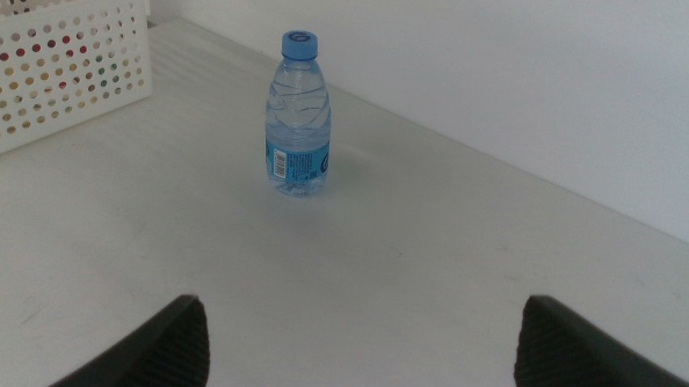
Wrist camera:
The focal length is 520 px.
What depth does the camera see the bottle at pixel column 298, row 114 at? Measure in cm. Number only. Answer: 47.9
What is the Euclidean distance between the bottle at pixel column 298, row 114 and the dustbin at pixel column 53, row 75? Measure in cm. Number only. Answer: 27.6
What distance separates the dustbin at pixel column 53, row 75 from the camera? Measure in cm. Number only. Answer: 54.9
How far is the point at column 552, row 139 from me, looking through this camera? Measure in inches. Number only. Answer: 23.0
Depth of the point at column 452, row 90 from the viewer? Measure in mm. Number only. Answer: 631
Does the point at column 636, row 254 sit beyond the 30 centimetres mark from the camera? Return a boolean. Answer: True
